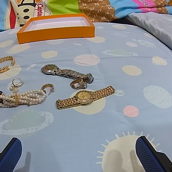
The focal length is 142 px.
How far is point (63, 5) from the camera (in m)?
0.529
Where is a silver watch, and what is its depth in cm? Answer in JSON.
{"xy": [66, 72], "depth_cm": 21.8}
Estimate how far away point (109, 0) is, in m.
0.522
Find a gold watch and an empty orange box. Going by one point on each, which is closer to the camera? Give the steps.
Gold watch: pixel (85, 97), depth ~ 18.1 cm
Empty orange box: pixel (55, 29), depth ~ 32.5 cm
Compare the depths: 18.1 < 32.5
Closer to the camera: gold watch
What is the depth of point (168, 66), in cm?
24.6
